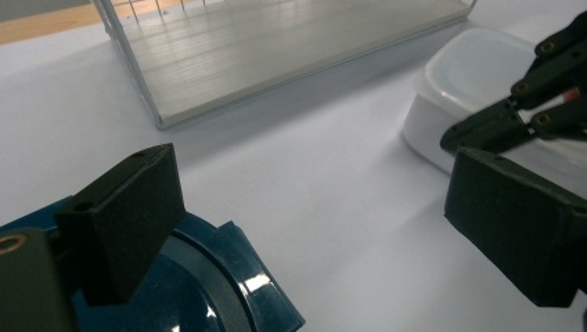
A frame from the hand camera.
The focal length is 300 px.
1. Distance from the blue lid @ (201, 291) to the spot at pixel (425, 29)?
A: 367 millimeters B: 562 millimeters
A
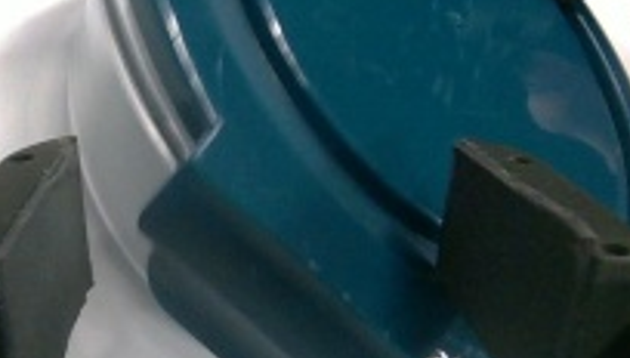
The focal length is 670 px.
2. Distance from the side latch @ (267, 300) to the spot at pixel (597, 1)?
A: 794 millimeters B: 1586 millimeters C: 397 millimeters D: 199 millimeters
C
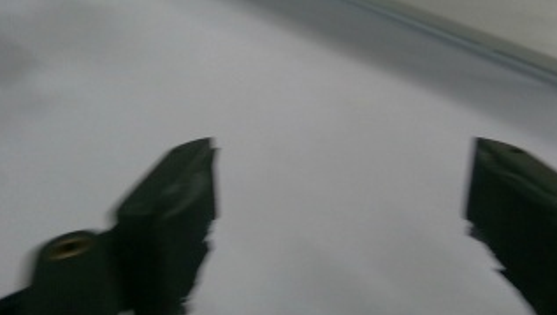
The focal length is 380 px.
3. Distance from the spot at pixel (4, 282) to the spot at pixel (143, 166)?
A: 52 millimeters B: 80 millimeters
B
